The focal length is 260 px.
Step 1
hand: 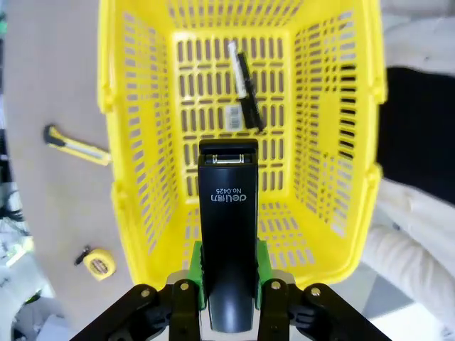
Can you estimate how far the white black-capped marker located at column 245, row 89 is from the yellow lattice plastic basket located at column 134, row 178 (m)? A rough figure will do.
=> Just about 0.22 metres.
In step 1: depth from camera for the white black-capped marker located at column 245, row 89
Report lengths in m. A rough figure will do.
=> 0.37 metres or so.
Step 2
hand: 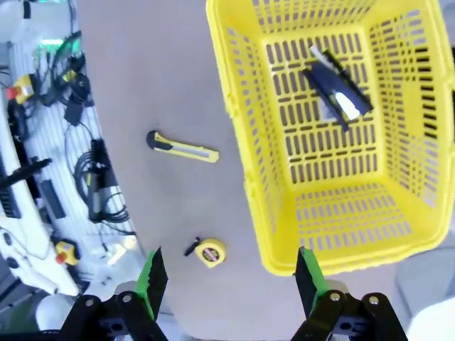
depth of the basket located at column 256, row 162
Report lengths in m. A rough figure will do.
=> About 0.28 metres.
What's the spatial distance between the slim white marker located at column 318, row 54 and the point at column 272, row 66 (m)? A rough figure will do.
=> I'd say 0.08 metres.
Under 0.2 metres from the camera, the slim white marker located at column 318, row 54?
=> no
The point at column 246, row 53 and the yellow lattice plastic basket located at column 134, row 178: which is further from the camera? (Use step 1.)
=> The point at column 246, row 53 sits farther back.
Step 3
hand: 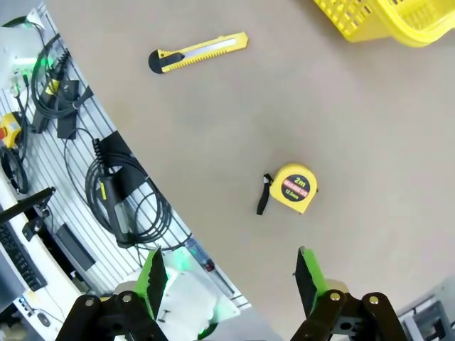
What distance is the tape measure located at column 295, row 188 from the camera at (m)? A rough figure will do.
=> It's 0.34 metres away.
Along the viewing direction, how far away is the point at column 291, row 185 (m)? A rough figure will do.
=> Estimated at 0.34 metres.
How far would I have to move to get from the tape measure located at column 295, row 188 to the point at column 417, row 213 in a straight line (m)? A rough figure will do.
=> About 0.22 metres apart.
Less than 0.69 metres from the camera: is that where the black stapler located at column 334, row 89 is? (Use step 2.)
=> yes
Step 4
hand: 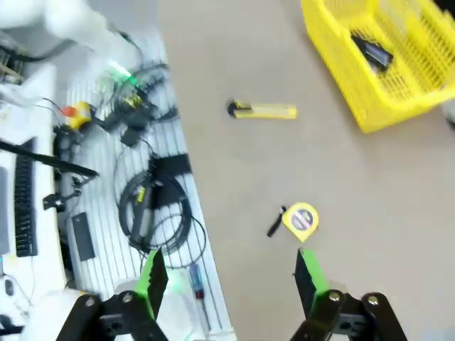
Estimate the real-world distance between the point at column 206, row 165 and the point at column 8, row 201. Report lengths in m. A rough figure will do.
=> It comes to 0.88 metres.
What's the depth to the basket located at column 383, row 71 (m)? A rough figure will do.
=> It's about 0.47 metres away.
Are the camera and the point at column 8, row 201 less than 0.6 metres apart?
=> no
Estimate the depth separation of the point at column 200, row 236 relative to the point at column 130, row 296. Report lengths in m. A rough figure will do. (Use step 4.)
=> Approximately 0.55 metres.
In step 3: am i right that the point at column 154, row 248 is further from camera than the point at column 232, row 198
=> yes
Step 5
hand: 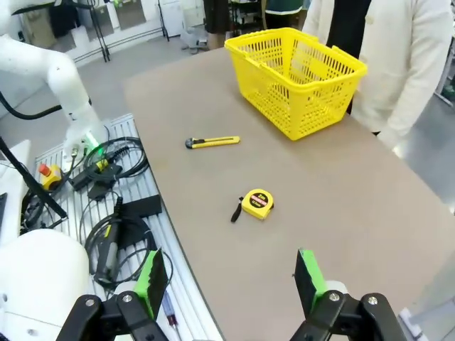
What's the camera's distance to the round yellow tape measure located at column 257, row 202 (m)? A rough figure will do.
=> Looks like 0.53 metres.
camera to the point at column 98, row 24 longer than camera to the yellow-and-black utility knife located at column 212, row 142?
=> yes
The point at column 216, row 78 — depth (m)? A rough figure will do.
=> Roughly 0.92 metres from the viewpoint.
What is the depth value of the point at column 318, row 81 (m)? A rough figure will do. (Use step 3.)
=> Close to 0.32 metres.
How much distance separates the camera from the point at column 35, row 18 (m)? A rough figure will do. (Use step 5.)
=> It's roughly 2.73 metres from the lens.
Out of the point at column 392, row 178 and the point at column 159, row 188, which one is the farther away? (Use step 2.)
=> The point at column 159, row 188 lies farther out.
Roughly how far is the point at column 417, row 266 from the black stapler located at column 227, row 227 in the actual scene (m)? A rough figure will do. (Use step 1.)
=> It comes to 0.40 metres.
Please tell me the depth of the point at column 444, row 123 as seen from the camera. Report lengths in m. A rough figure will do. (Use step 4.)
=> 0.43 metres from the camera.
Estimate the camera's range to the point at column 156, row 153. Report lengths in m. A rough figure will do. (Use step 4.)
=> 0.70 metres.
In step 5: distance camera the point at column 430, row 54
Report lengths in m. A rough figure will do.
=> 0.47 metres, roughly.
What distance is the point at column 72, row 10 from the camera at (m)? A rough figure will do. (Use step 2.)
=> I'd estimate 0.53 metres.
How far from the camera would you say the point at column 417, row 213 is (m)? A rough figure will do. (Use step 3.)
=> The depth is 0.33 metres.
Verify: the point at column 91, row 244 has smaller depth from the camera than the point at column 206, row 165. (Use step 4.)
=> no
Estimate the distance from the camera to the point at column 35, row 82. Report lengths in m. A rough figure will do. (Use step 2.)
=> The point at column 35, row 82 sits about 0.62 metres away.
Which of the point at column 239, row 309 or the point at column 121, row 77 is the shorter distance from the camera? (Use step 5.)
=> The closer one is the point at column 239, row 309.
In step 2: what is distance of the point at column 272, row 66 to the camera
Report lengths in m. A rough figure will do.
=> I'd say 0.40 metres.
